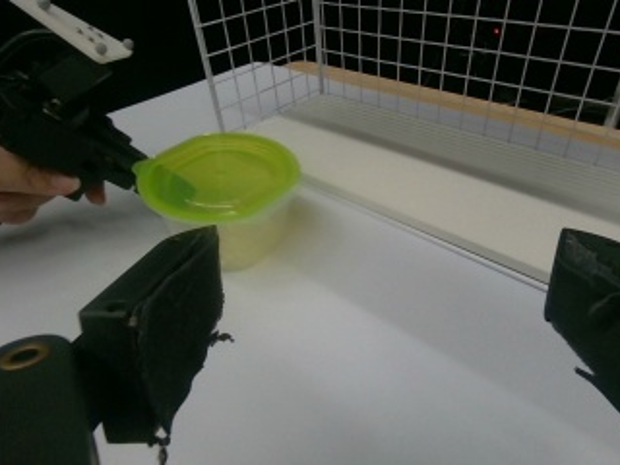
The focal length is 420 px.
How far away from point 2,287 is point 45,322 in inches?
2.33

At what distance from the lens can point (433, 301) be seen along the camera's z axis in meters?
0.26

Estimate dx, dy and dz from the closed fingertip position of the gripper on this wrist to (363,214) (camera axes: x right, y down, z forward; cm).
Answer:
(2.7, -2.2, 23.4)

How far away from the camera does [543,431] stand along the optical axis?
0.636 ft

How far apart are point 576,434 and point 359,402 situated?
0.10 meters

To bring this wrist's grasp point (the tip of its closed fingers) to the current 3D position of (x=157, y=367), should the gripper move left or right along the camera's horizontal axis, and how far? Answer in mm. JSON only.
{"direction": "left", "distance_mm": 42}

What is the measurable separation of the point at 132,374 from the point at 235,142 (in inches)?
11.78

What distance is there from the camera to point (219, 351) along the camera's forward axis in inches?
9.88

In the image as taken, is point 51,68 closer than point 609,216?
Yes

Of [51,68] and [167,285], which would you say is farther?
[51,68]

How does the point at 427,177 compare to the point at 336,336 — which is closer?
the point at 336,336

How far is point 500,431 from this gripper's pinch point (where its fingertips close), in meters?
0.14

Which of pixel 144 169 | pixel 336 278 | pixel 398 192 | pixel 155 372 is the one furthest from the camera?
pixel 398 192

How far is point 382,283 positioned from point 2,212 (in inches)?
10.39

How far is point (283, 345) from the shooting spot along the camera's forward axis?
0.25 m

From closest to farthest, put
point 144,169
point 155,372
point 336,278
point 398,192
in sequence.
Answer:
point 155,372 < point 336,278 < point 144,169 < point 398,192

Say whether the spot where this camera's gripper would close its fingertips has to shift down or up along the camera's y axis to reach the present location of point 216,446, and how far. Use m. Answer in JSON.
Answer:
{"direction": "down", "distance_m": 0.097}

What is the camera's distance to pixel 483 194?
0.33 meters

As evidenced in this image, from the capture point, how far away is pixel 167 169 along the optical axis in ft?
1.07

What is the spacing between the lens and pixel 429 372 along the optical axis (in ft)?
0.74

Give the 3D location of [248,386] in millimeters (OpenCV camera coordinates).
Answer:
(-32, 83, 231)

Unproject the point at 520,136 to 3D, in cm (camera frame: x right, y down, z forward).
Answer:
(20.5, -9.3, 39.4)

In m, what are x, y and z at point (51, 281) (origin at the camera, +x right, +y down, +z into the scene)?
(-0.183, 0.035, 0.313)

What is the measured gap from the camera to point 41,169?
286mm

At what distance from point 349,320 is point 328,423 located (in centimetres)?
6.6

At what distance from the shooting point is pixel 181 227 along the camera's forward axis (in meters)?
0.30

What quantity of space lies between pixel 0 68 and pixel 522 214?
363 millimetres
